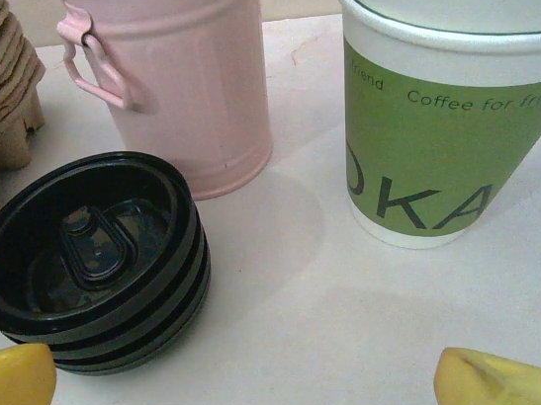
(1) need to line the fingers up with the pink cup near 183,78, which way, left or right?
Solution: left
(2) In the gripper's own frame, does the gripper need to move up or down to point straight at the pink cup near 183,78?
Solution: up
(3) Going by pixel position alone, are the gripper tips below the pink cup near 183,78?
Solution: yes
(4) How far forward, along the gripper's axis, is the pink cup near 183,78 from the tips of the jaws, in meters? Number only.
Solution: 0.111
